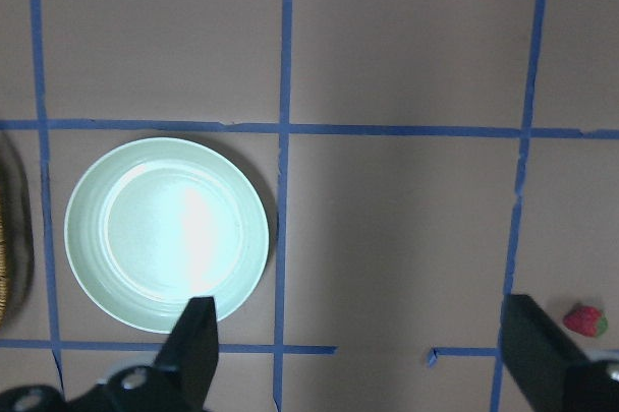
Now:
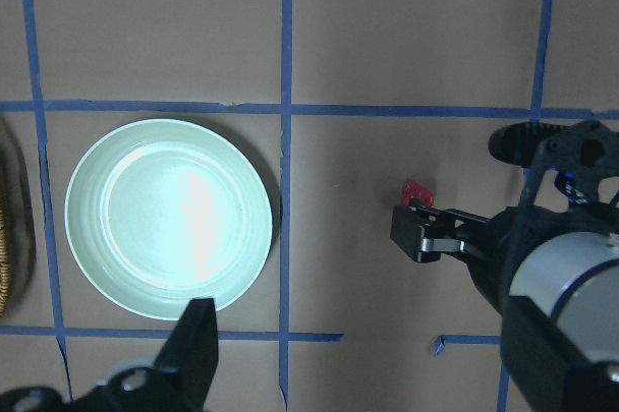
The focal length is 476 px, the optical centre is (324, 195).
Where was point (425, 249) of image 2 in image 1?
moved
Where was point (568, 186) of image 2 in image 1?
moved
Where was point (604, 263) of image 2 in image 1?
moved
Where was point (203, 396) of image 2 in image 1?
on the gripper
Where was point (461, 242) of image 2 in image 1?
moved
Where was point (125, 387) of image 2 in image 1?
on the gripper
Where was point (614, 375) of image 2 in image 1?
on the gripper
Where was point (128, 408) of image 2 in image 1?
on the gripper
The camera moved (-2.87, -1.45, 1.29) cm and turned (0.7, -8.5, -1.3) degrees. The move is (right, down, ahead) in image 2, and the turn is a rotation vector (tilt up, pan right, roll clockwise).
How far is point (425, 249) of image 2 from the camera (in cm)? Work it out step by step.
Match in image 1: it moved, so can't triangulate
Depth by eye ~ 32.9 cm
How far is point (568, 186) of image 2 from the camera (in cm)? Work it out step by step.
Match in image 1: it moved, so can't triangulate
Depth by eye ~ 27.2 cm
